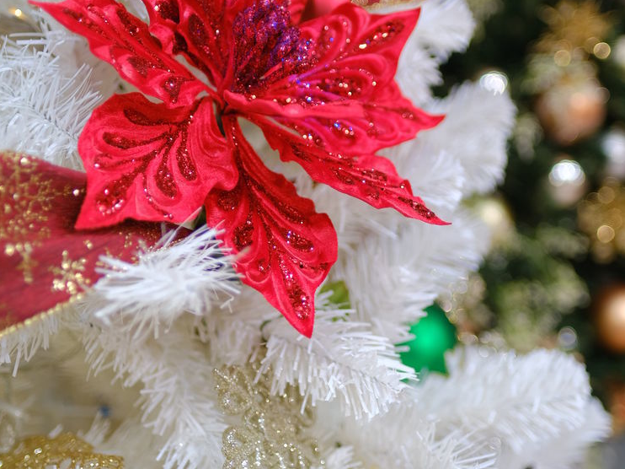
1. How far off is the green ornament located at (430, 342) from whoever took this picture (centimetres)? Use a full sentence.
Relative to the camera, the green ornament located at (430, 342) sits at a depth of 54.8 cm.
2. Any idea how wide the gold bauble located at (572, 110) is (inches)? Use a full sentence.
The gold bauble located at (572, 110) has a width of 2.8 in.
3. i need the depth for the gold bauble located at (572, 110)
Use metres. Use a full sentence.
Measured from the camera, the gold bauble located at (572, 110) is 0.831 m away.
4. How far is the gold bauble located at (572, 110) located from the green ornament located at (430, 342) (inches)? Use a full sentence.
From the gold bauble located at (572, 110) to the green ornament located at (430, 342) it is 15.2 in.
